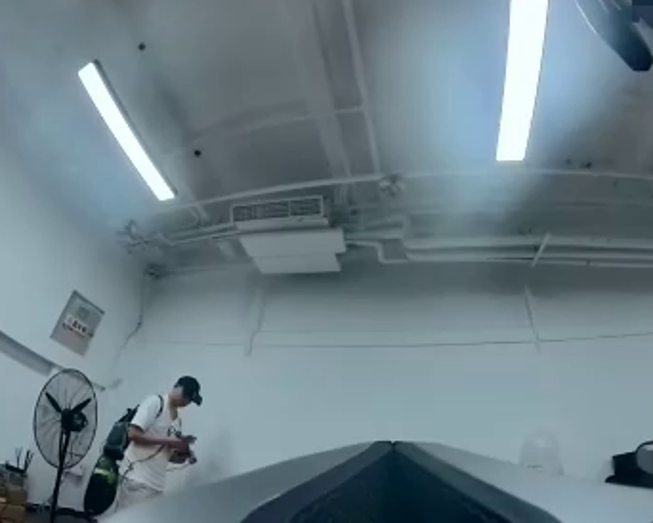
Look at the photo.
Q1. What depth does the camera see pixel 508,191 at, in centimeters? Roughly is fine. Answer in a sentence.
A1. Pixel 508,191 is at a depth of 254 centimeters.

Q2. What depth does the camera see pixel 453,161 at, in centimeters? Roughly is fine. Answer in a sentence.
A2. Pixel 453,161 is at a depth of 246 centimeters.

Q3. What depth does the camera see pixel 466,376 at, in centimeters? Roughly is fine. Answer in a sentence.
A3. Pixel 466,376 is at a depth of 199 centimeters.

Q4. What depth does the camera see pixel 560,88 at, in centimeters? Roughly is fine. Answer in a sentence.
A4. Pixel 560,88 is at a depth of 182 centimeters.

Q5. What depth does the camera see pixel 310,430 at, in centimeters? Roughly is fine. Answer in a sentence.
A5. Pixel 310,430 is at a depth of 214 centimeters.

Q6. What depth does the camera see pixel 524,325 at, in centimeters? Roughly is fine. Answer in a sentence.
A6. Pixel 524,325 is at a depth of 209 centimeters.

